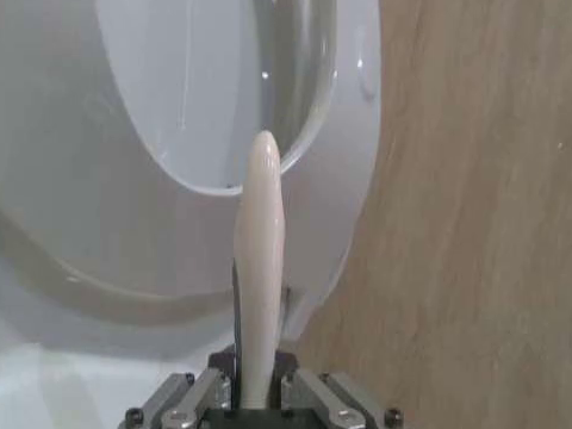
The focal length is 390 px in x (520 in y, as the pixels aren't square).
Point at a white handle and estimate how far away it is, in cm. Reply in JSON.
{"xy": [259, 231], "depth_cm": 16.7}
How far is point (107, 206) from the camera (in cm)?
23.7
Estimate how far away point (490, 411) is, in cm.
51.0
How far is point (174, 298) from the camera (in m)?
0.321
